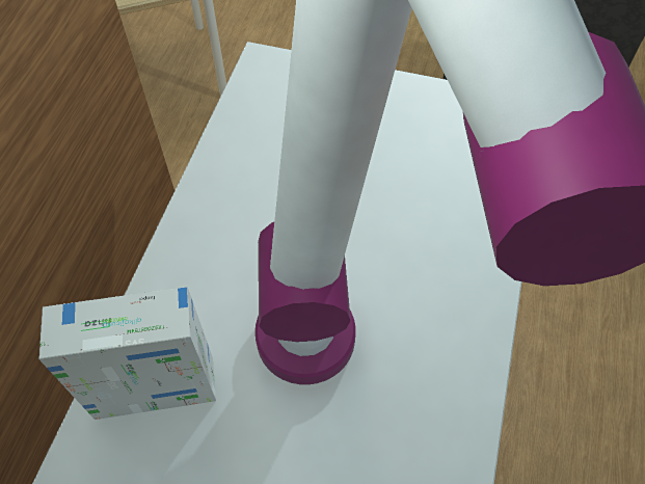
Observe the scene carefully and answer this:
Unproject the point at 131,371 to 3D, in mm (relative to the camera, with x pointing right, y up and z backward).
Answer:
(-225, -152, -800)

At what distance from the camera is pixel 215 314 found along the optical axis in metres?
0.998

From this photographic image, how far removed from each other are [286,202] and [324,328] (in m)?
0.220

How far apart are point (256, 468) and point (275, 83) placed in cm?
69.0

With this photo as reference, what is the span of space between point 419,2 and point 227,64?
214.5 centimetres

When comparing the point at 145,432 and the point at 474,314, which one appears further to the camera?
the point at 474,314

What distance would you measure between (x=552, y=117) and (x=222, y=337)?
2.270ft

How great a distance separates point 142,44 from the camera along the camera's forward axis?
2.493 meters

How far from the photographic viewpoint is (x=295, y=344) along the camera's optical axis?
2.944 feet

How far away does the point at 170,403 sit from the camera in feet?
2.979

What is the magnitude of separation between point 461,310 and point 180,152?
1.447m

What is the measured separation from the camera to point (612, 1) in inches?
67.44

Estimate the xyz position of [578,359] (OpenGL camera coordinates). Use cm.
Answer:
(68.8, -31.8, -183.6)

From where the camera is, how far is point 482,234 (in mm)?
1071

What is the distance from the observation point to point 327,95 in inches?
20.12

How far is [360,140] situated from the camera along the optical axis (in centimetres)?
56.2

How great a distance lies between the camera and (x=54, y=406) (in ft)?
4.806

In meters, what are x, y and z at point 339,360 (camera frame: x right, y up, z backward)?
(0.022, -0.161, -0.922)

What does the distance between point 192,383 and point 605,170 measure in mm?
635
